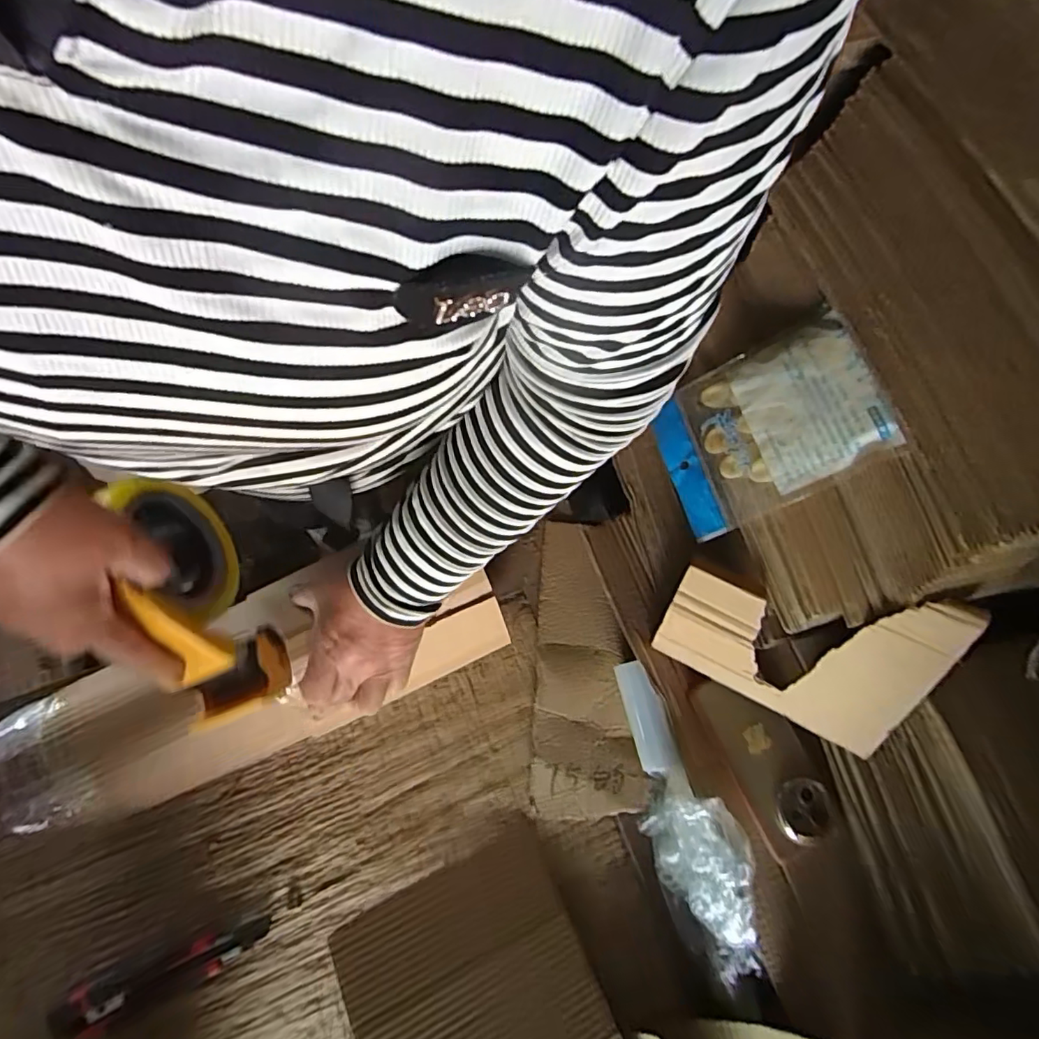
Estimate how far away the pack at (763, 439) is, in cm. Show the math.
Edges: (669, 480), (874, 374)
Real size ≈ 19.5 cm
Size in the image = √((874 − 669)² + (480 − 374)²) = 231 px
Focal length ≈ 560 px
Distance = focal length × real size ÷ size in the image = 560 × 19.5 ÷ 231 = 47.3 cm
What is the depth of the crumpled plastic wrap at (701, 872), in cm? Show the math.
Edges: (663, 777), (758, 976)
Real size ≈ 19.8 cm
Size in the image = √((758 − 663)² + (976 − 777)²) = 221 px
Distance = focal length × real size ÷ size in the image = 560 × 19.8 ÷ 221 = 50.2 cm
